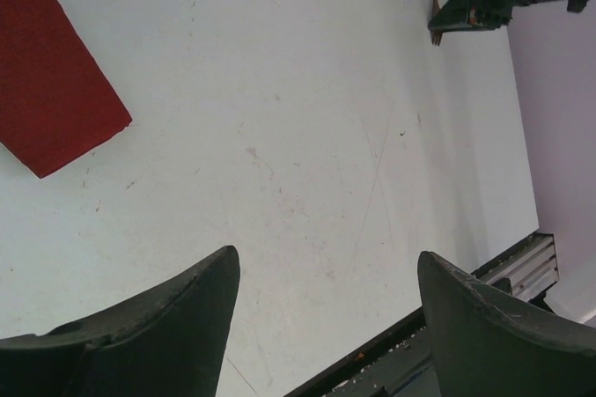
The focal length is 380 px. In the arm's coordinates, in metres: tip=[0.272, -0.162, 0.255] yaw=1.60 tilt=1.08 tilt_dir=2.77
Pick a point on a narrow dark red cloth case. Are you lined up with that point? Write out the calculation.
Narrow dark red cloth case: at (38, 94)
Going straight down, the gripper lands at: (167, 246)
Gap right in the picture ≈ -0.100 m
Gap up in the picture ≈ 0.112 m
Picture right, in the arm's axes = (cos(yaw), sin(yaw)) = (cos(1.60), sin(1.60)) = (-0.029, 1.000)
Picture up, in the arm's axes = (-sin(yaw), cos(yaw)) = (-1.000, -0.029)
Move = gap right × picture right + gap up × picture up = -0.100 × (-0.029, 1.000) + 0.112 × (-1.000, -0.029) = (-0.109, -0.103) m
Goal = tip + move = (0.272, -0.162) + (-0.109, -0.103) = (0.163, -0.265) m
Length of the move = √((-0.109)² + (-0.103)²) = 0.150 m
Lined up (within 0.02 m)? 0.150 ≥ 0.02, so no
